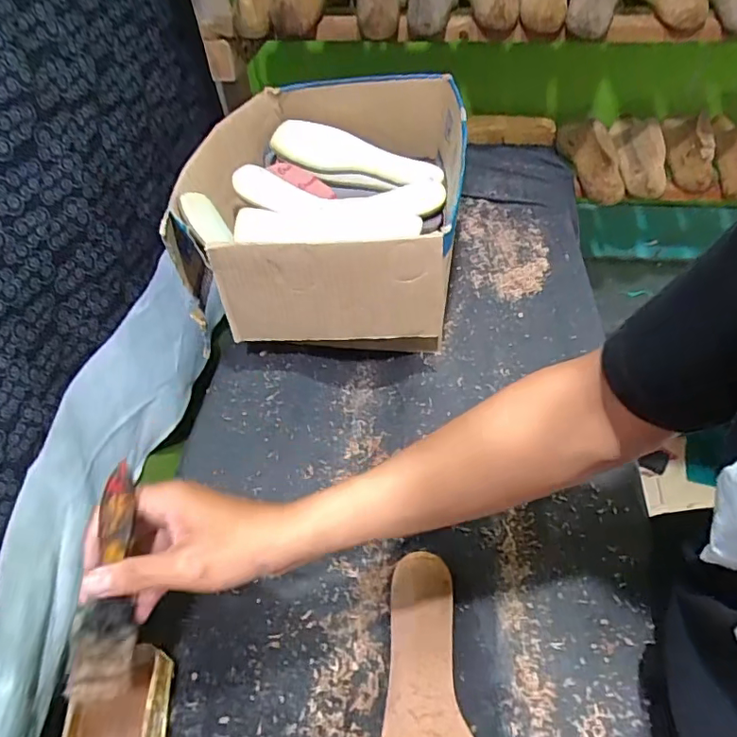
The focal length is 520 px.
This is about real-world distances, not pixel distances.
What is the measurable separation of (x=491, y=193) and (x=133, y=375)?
622 mm

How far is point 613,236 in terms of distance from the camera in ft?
3.751

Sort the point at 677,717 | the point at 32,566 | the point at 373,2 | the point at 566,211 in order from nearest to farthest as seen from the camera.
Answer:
1. the point at 677,717
2. the point at 32,566
3. the point at 373,2
4. the point at 566,211

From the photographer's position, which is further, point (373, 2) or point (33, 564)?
point (373, 2)

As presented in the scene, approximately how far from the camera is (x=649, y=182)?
81.5cm

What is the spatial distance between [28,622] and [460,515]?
0.499 m

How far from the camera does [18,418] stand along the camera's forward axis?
0.573 metres

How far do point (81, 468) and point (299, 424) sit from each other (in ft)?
1.064

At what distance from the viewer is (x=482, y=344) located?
64.2cm

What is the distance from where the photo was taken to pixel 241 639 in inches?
17.68

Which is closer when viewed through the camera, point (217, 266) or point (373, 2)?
point (217, 266)

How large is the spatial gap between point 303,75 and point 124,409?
0.846m

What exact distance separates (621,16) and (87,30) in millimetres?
697

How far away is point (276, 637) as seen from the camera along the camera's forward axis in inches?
17.96

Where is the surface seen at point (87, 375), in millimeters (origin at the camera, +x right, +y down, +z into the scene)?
(-371, 9, 693)

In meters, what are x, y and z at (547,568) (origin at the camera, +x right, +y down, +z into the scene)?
(0.161, 0.180, 0.473)

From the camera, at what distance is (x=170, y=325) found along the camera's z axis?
850 mm

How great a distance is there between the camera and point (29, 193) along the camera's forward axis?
0.557 meters

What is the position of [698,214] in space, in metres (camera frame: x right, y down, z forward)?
(0.712, -0.331, 1.131)

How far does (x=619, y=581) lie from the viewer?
0.458m

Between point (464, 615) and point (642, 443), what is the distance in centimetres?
21.4

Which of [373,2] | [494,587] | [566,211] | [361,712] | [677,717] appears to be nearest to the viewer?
[677,717]

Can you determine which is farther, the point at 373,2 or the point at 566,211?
the point at 566,211
